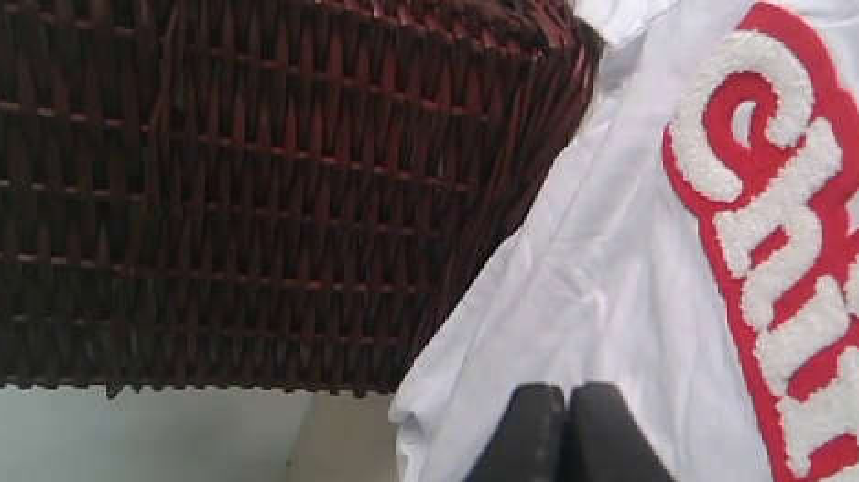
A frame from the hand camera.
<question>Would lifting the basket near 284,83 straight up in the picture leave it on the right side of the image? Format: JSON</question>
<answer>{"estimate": "no"}</answer>
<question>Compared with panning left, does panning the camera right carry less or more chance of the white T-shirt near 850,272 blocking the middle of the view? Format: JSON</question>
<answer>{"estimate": "more"}</answer>
